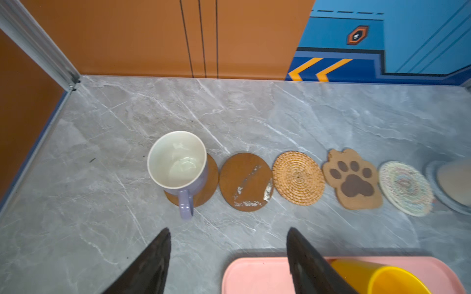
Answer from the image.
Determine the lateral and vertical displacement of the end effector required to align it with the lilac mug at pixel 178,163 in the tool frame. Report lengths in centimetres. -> Shift 9.7 centimetres left and 9.0 centimetres down.
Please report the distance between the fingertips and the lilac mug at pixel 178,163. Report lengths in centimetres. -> About 25.4 centimetres straight-line.
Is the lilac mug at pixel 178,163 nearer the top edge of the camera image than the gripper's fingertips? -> Yes.
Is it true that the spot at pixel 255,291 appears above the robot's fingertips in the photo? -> No.
